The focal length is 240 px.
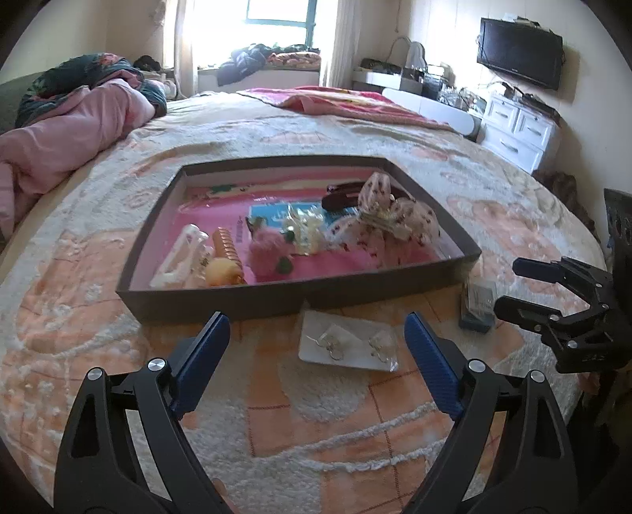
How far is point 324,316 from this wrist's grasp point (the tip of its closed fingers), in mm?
32

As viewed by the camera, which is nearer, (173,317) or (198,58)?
(173,317)

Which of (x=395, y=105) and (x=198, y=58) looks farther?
(x=198, y=58)

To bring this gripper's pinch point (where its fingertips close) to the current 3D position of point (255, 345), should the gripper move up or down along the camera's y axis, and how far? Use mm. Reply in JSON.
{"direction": "down", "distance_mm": 28}

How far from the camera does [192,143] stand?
0.429 m

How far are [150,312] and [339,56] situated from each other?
3026 millimetres

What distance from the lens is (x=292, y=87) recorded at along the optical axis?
7.554ft

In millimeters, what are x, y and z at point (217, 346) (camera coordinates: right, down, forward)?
(-42, 41, 94)

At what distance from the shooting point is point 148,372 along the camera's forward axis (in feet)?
0.194

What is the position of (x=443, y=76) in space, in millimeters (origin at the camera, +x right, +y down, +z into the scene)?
(1208, -1651, 1607)

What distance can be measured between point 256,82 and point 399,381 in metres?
2.862

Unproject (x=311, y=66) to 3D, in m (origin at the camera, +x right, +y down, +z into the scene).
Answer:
(-0.049, -2.133, 2.206)

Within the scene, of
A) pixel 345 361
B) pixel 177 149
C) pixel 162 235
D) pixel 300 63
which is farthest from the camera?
pixel 300 63

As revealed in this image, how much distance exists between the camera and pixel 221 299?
0.145 metres

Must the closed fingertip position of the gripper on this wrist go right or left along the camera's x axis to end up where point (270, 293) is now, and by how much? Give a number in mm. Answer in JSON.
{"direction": "left", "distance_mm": 28}

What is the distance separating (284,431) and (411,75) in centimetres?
279.9

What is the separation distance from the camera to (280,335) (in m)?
0.160

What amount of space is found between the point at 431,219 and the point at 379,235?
52mm

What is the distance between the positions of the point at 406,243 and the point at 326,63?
2.913m

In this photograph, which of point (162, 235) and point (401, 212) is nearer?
point (401, 212)

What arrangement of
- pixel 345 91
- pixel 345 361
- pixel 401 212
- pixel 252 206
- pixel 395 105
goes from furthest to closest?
pixel 345 91 → pixel 395 105 → pixel 252 206 → pixel 401 212 → pixel 345 361

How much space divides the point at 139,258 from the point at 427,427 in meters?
0.244

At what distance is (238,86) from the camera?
2086mm

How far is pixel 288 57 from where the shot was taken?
2.086 meters

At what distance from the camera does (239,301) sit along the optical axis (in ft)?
0.493

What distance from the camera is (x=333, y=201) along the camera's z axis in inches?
10.46

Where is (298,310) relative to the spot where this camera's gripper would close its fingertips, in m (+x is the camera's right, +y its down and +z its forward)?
(-0.012, 0.006, 0.039)
